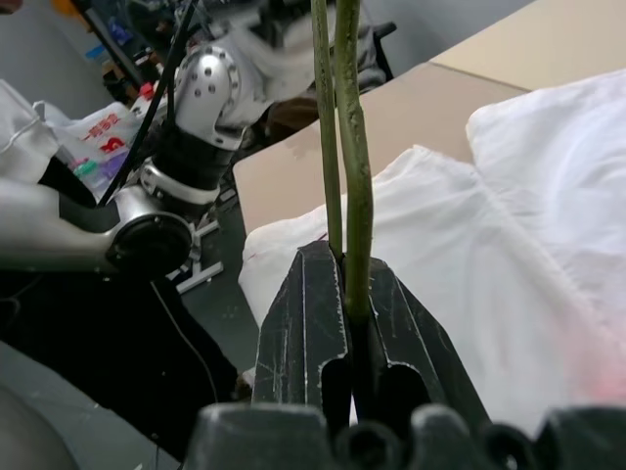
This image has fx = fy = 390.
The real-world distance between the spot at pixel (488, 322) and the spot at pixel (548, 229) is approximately 9 centimeters.
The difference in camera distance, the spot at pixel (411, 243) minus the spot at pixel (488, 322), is 8 centimeters.
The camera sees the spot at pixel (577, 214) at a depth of 28 centimeters.
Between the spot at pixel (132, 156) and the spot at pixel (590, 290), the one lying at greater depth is the spot at pixel (132, 156).
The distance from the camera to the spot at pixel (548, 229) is 28 centimeters.
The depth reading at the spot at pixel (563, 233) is 28 centimeters.
